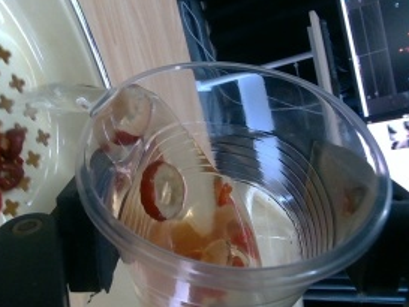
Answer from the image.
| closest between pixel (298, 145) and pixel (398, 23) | pixel (298, 145) |
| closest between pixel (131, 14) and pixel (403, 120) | pixel (131, 14) |
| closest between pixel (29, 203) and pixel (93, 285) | pixel (93, 285) |
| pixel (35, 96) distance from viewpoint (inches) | 5.5 |
